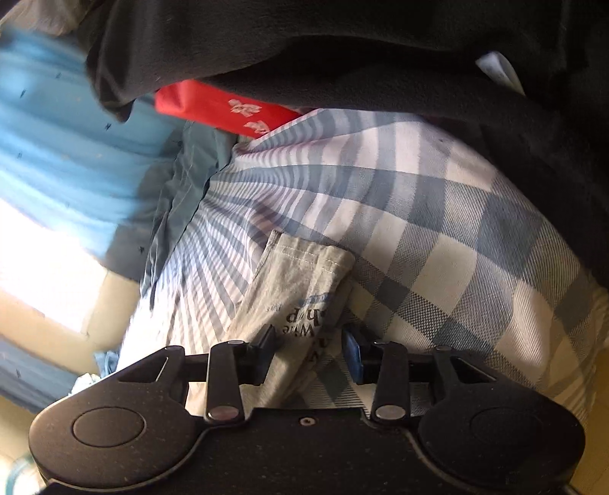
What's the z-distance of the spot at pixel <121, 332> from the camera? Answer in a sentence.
From where the picture was taken, the spot at pixel <121, 332> is about 1.326 meters away.
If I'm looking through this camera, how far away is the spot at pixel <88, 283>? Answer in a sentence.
In camera coordinates, the spot at pixel <88, 283> has a depth of 1.196 meters.
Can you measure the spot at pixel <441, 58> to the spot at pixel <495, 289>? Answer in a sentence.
Between the spot at pixel <441, 58> and the spot at pixel <495, 289>, the distance is 0.106 meters.
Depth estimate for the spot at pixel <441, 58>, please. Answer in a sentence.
From where the picture was taken, the spot at pixel <441, 58> is about 0.095 meters away.
